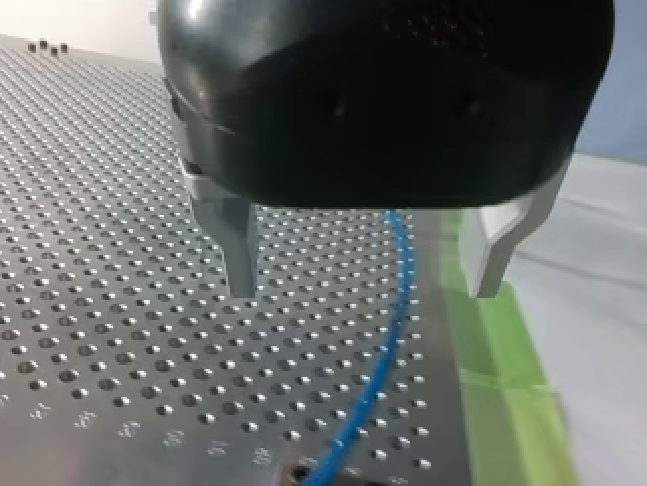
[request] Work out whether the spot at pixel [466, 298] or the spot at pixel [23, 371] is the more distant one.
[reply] spot at pixel [466, 298]
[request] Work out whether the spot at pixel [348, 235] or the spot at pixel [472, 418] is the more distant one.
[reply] spot at pixel [348, 235]
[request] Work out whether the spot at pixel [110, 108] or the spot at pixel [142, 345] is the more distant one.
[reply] spot at pixel [110, 108]
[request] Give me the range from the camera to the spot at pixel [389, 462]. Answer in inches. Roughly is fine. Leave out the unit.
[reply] 11
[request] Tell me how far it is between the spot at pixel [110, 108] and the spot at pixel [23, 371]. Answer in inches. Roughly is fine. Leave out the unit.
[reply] 17
